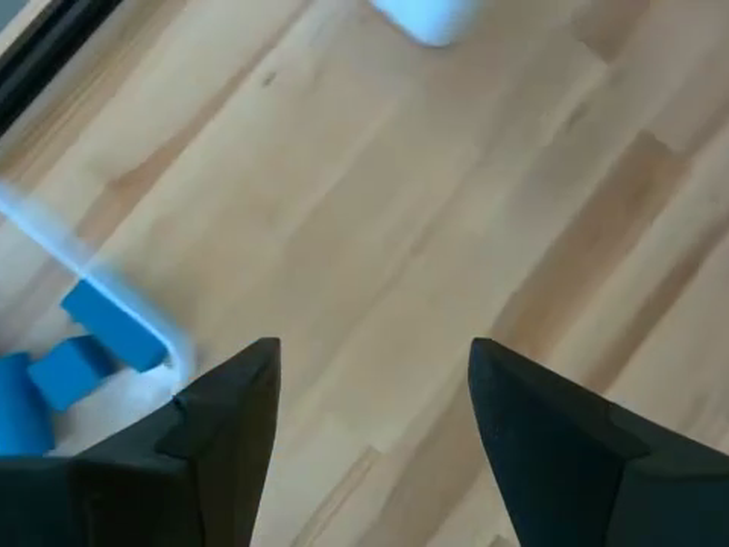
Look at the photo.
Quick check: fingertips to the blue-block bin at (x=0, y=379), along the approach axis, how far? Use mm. Estimated 140 mm.
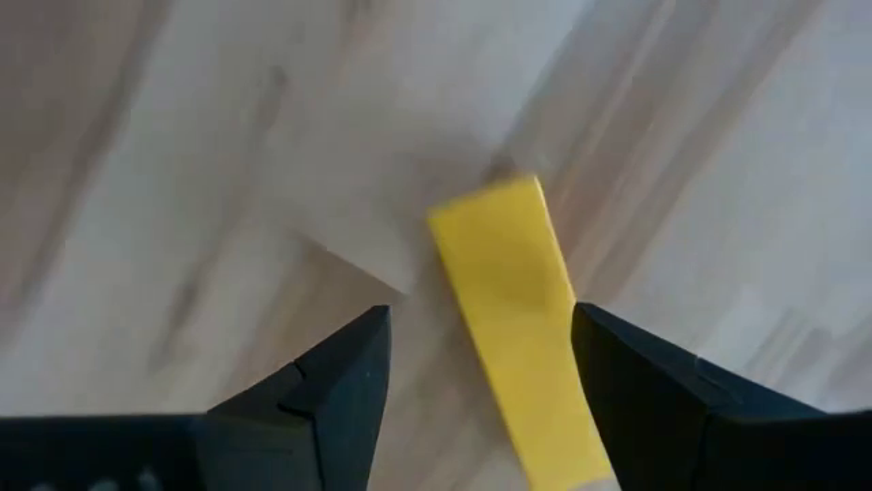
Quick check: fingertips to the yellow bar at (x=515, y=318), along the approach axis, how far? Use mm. Estimated 7 mm.
